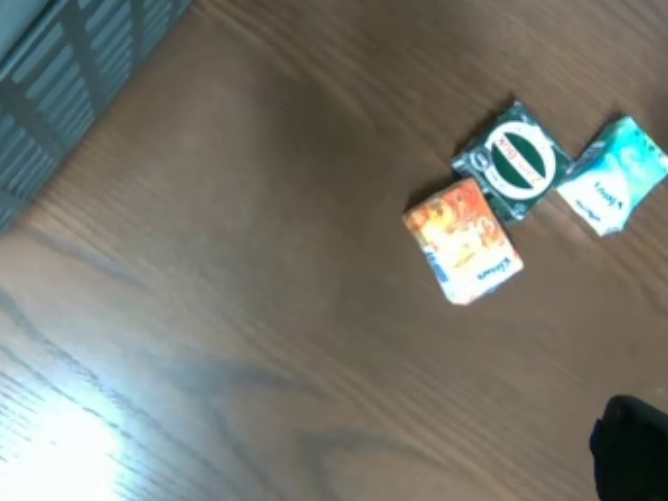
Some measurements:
Along the viewing direction, how far away is the package @ (x=455, y=226)? -> about 42.9cm
Tell me if the package @ (x=455, y=226) is wider than 2.2cm. Return a boolean. -> true
